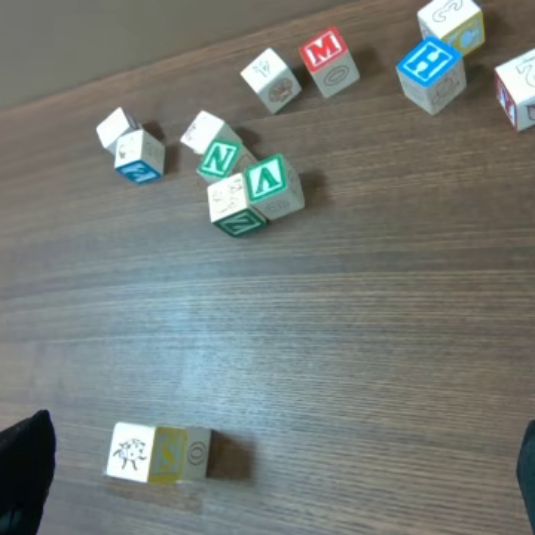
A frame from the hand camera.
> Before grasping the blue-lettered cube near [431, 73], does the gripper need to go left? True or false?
False.
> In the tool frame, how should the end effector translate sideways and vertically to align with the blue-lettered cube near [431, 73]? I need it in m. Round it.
Right 0.09 m, then up 0.06 m.
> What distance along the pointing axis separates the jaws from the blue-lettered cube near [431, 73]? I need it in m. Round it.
0.25 m.
